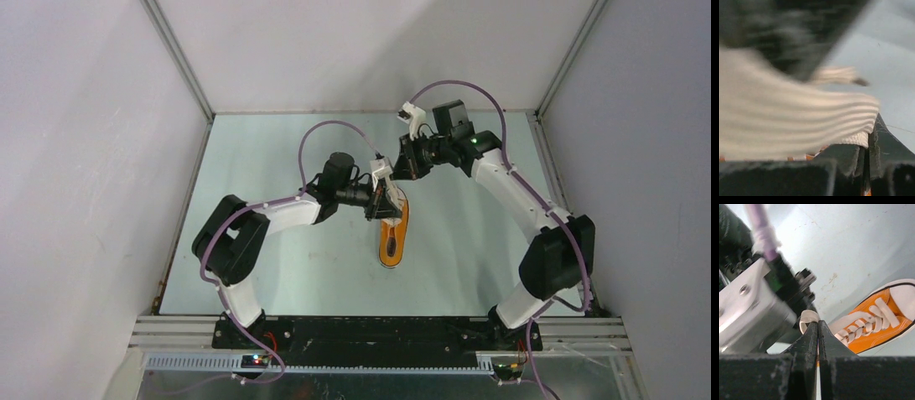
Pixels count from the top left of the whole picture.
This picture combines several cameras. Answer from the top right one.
Of the spot at pixel <884, 135> and the spot at pixel <853, 41>, which one is farther from the camera?
=> The spot at pixel <853, 41>.
Of the spot at pixel <845, 63> and the spot at pixel <876, 145>, which one is farther from the camera?
=> The spot at pixel <845, 63>.
Of the spot at pixel <890, 140> and the spot at pixel <874, 10>, which one is farther from the camera?
=> The spot at pixel <874, 10>.
Can you tell how far the spot at pixel <875, 58> is from the camera?
=> 314 millimetres.
how far away is the spot at pixel <845, 63> from the spot at pixel <853, 41>
=> 35 millimetres.
